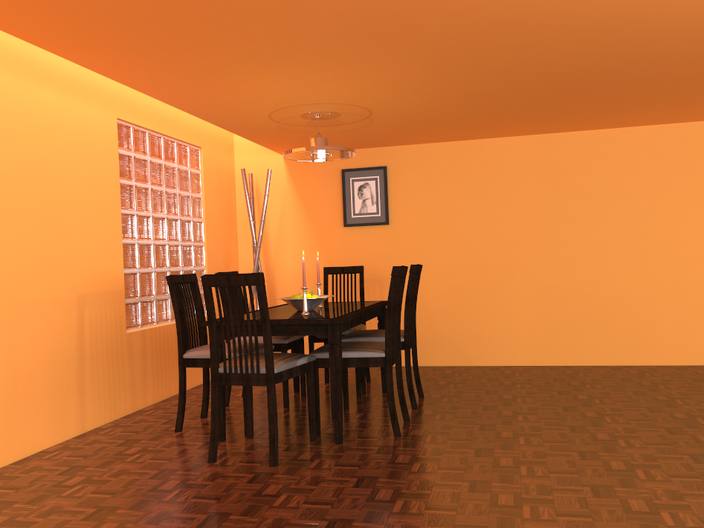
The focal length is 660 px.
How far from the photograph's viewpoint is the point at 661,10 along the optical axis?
2.46m

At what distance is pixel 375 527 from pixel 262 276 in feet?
3.62

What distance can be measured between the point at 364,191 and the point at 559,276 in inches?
63.2

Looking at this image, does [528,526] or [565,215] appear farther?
[565,215]

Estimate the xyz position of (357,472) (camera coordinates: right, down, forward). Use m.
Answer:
(0.02, 0.82, 2.59)

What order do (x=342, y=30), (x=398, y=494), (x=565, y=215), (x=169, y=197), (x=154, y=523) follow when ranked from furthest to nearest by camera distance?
(x=565, y=215) → (x=169, y=197) → (x=342, y=30) → (x=398, y=494) → (x=154, y=523)

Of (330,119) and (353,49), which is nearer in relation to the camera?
(353,49)

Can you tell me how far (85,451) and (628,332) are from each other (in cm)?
367

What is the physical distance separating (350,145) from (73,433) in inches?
111

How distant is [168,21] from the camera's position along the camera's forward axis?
2364mm

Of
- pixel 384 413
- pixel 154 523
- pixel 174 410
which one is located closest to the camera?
pixel 154 523

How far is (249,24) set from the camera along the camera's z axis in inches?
95.7

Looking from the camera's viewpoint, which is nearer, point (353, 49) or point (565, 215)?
point (353, 49)

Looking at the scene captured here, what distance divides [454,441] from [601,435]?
0.66m

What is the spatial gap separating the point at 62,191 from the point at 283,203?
2219 millimetres

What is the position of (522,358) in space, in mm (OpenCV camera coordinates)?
(1279, 709, 4924)

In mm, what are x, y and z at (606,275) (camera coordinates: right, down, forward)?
(1851, 84, 4783)

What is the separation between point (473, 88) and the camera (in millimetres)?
3468

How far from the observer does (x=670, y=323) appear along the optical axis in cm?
469

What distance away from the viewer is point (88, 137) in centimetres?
354

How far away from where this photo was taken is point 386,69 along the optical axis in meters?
3.07

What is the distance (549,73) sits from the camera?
3.25 metres

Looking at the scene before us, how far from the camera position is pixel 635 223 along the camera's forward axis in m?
4.73
